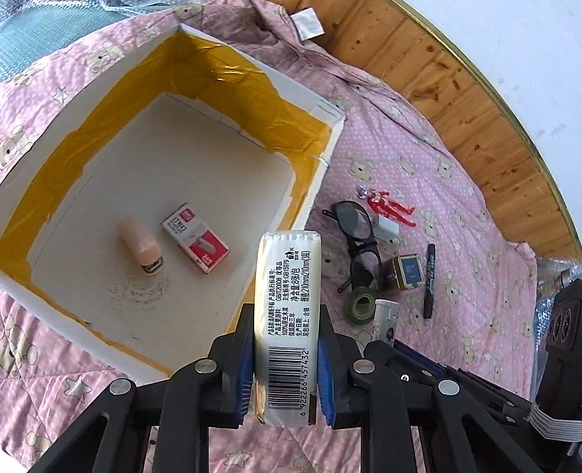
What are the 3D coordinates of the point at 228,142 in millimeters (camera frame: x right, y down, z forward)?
(-83, -125, 353)

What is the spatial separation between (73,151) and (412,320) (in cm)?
48.0

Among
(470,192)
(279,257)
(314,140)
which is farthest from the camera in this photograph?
(470,192)

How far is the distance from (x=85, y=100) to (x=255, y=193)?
0.735ft

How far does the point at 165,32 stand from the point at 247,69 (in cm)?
10.5

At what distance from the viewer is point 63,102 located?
258 millimetres

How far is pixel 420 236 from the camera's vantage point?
466 mm

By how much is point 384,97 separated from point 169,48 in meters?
0.431

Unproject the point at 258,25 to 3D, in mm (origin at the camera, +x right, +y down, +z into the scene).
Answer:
(-63, -431, 455)

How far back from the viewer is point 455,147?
21.67 inches

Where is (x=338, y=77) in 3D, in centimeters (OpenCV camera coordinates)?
(9.7, -32.1, 50.2)

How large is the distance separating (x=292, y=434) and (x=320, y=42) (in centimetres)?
66.2

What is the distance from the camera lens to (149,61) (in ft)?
0.769

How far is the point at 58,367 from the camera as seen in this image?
0.180 metres

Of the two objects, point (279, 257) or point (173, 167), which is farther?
point (173, 167)

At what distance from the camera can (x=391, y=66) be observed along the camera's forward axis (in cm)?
47.1

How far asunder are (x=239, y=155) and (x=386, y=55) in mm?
377

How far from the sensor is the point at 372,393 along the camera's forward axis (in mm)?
66

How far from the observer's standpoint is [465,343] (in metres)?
0.433

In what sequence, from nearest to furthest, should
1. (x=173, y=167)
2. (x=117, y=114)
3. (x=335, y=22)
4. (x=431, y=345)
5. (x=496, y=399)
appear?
1. (x=496, y=399)
2. (x=117, y=114)
3. (x=173, y=167)
4. (x=431, y=345)
5. (x=335, y=22)

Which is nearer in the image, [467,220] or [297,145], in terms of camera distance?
[297,145]

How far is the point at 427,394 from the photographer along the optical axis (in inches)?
2.69
